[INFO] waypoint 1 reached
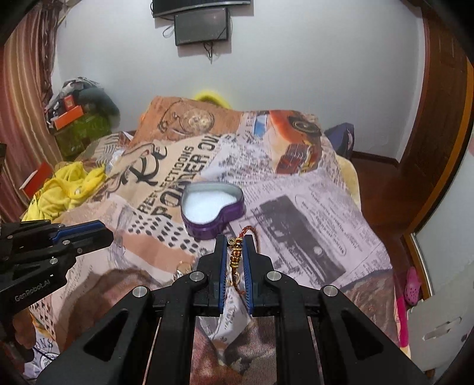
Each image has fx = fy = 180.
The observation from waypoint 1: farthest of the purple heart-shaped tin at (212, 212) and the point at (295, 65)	the point at (295, 65)
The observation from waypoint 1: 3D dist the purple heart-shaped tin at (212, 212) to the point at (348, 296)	218 mm
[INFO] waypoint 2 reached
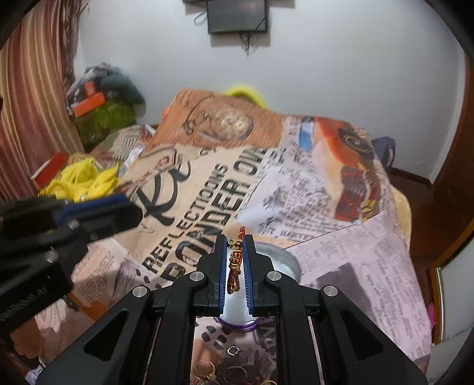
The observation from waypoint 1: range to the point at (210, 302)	67 mm
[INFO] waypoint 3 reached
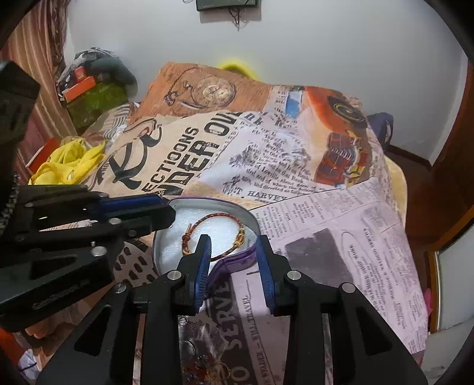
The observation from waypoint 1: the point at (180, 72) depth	1167 mm
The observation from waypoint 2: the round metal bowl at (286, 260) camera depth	180 mm
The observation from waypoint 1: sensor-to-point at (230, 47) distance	1016 mm
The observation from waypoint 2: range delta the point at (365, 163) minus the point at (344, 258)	231 mm
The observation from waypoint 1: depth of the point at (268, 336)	139 mm
